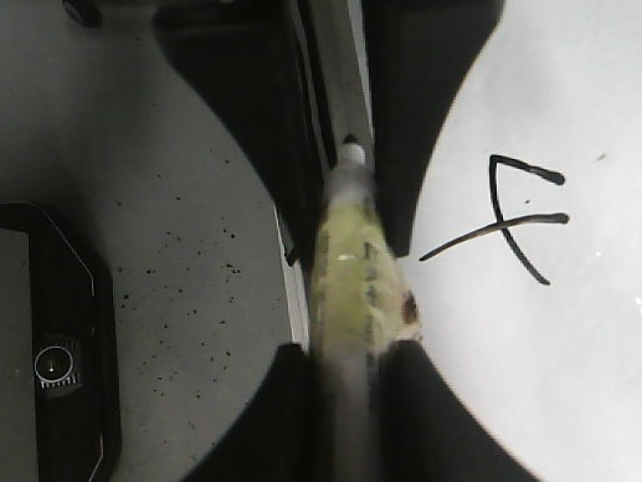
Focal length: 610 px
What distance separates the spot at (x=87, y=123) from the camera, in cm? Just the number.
109.8
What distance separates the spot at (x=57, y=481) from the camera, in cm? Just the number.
84.4
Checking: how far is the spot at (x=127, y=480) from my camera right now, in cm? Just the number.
98.1
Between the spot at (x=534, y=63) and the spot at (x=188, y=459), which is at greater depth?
spot at (x=188, y=459)
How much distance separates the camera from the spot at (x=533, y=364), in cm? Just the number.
24.9
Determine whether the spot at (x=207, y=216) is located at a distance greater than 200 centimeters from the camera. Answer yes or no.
No
